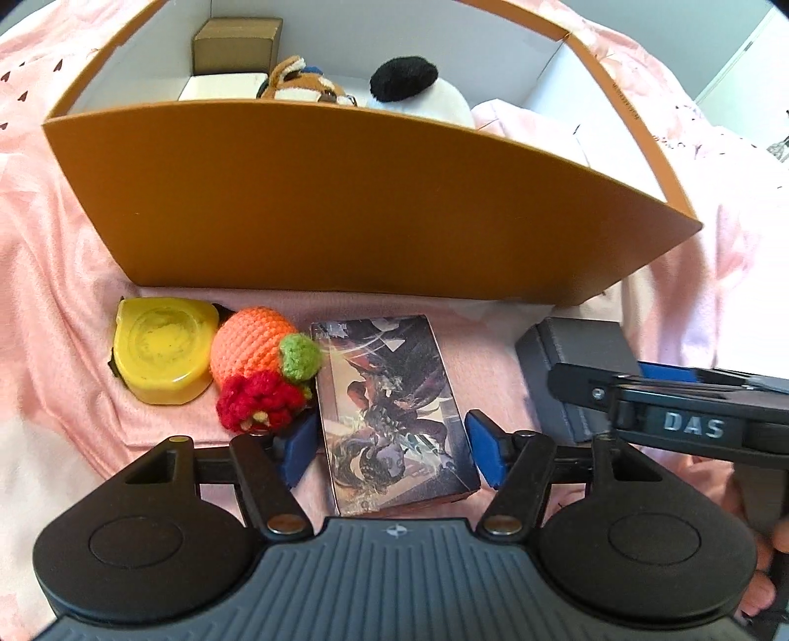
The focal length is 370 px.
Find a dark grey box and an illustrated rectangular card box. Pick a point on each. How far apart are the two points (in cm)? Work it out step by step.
Dark grey box: at (592, 343), depth ~ 19.1 cm
Illustrated rectangular card box: at (398, 450), depth ~ 14.3 cm
Difference in the image plane ~ 12.0 cm
Depth difference = 19.1 - 14.3 = 4.8 cm
Distance = sqrt(difference in the image plane**2 + depth difference**2) = sqrt(12.0**2 + 4.8**2) = 12.9 cm
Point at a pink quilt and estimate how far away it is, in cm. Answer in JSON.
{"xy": [697, 290], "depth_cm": 19.4}
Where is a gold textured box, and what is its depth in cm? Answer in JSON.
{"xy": [228, 45], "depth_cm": 17.7}
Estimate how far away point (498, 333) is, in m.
0.212
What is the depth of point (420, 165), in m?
0.112
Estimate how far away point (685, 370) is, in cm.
17.0
